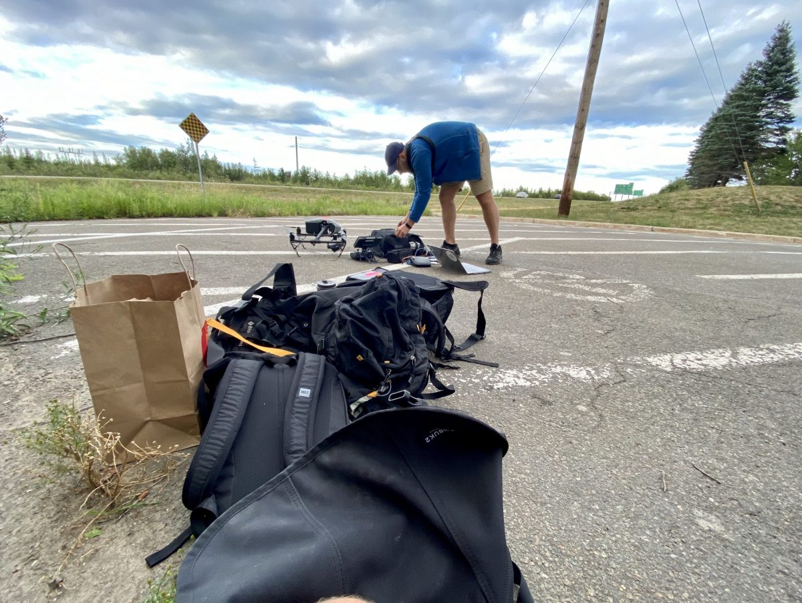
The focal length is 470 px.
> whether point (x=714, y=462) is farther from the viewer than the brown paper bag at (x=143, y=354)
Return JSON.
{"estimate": true}
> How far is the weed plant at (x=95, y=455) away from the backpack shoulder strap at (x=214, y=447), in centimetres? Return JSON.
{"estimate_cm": 20.5}
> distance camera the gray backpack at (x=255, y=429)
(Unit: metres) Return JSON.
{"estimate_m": 0.818}
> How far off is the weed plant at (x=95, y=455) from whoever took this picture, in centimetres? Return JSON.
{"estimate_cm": 78.2}
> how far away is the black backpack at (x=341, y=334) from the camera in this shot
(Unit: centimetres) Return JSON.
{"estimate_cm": 106.4}
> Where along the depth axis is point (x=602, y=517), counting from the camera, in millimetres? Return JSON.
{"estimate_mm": 812}
